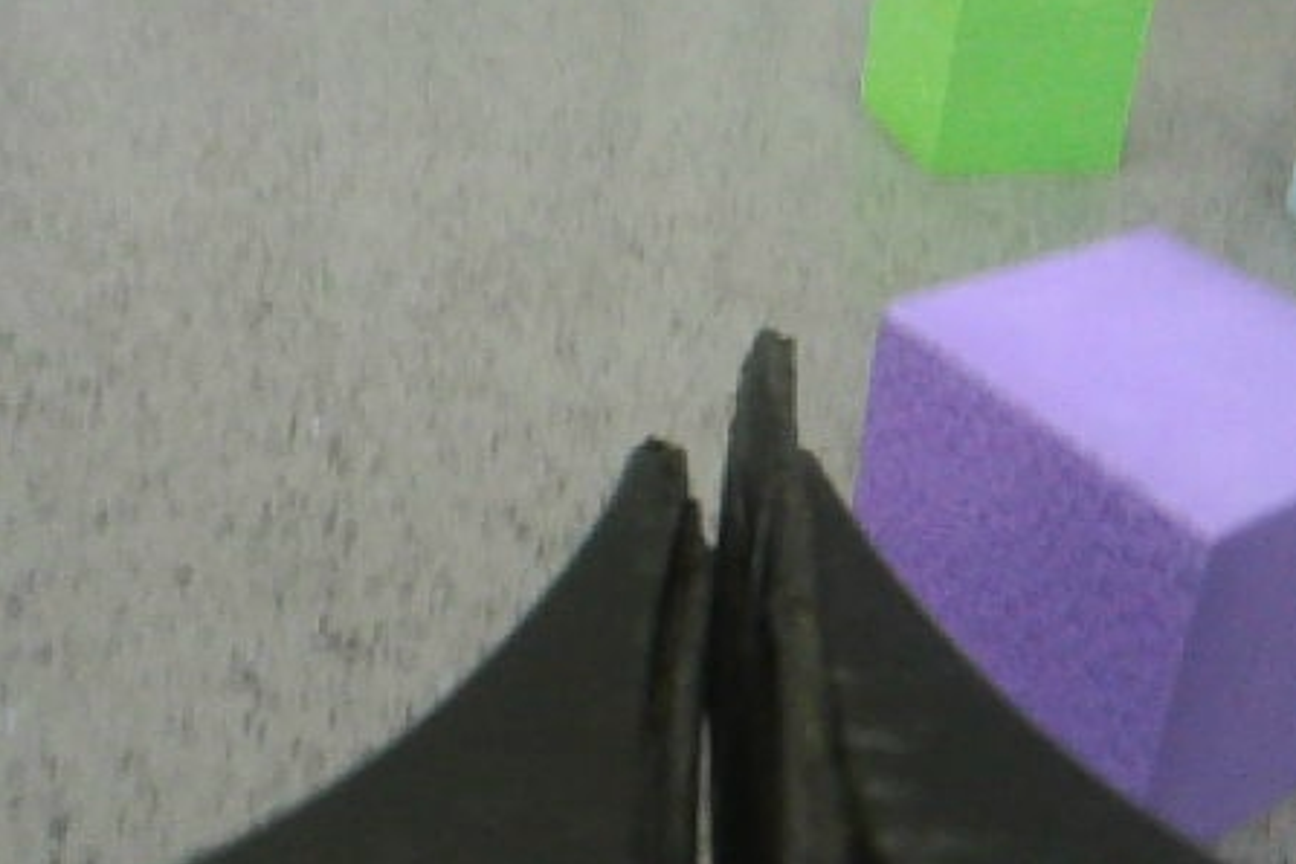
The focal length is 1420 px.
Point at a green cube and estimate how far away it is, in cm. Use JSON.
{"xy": [1010, 13], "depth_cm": 38.8}
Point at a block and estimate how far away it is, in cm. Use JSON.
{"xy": [1152, 485], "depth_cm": 17.1}
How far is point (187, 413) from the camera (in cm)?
26.8
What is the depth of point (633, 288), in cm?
32.8
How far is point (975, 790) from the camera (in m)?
0.070
